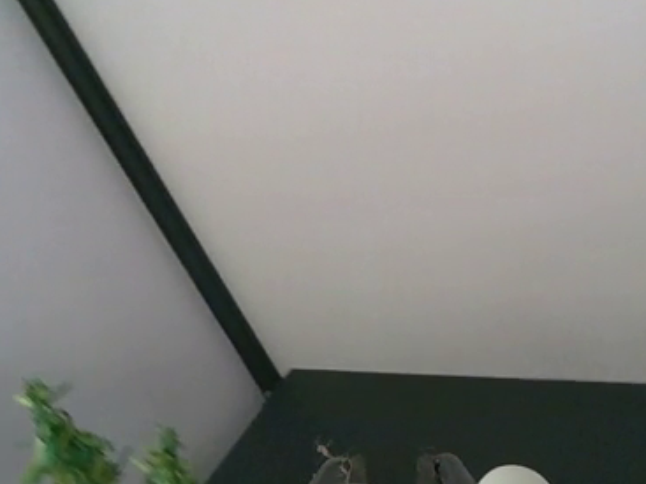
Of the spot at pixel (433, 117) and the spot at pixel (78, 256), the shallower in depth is the spot at pixel (433, 117).
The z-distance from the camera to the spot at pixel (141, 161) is 0.95 m.
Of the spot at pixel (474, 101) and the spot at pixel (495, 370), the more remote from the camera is the spot at pixel (495, 370).
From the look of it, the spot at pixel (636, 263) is 0.66 m from the camera.
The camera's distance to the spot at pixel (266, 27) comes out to 0.73 m.
